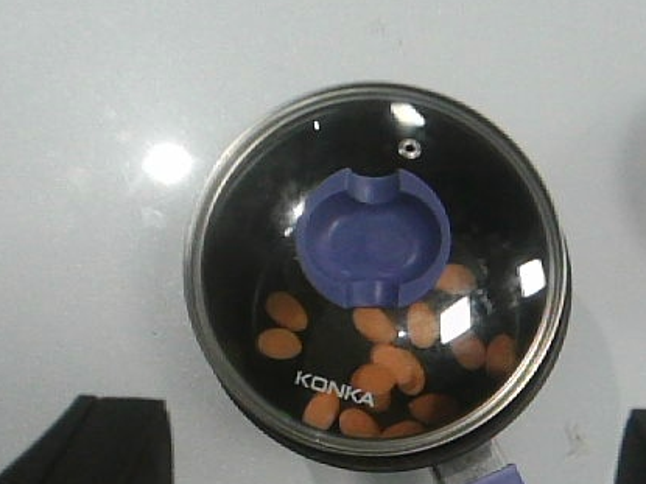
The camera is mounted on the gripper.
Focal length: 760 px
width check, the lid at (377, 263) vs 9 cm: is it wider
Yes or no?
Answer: Yes.
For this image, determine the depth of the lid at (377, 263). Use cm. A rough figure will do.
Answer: 30 cm.
